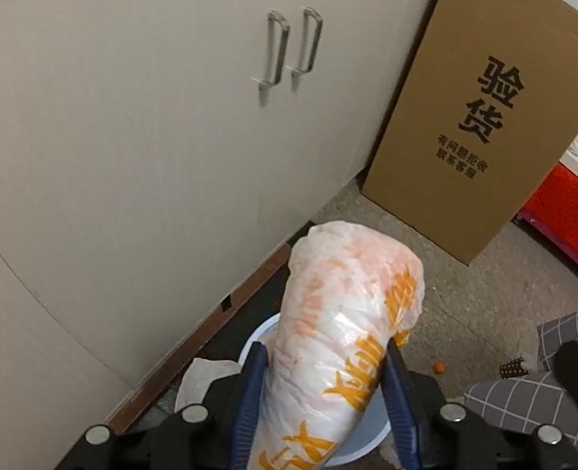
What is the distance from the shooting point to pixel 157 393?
62.0 cm

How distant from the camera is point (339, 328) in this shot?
10.0 centimetres

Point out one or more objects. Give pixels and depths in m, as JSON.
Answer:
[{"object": "light blue bin", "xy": [366, 444], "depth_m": 0.397}]

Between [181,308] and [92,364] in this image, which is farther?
[181,308]

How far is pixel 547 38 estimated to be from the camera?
458 millimetres

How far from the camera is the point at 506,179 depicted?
0.730 meters

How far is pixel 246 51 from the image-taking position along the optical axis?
32.7 centimetres

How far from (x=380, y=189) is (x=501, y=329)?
0.580m

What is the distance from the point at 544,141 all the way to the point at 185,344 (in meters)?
0.955

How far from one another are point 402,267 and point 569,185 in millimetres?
1224

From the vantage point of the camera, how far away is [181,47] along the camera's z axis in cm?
25.6

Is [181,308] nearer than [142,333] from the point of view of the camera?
No

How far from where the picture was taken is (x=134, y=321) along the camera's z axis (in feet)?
1.462

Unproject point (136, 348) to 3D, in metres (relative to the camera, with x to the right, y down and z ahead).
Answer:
(-0.255, 0.179, 0.484)

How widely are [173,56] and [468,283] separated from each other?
974 millimetres

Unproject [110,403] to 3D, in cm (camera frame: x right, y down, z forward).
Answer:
(-33.4, 29.4, 48.9)

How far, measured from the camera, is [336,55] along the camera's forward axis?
18.89 inches

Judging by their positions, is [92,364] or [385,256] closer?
[385,256]
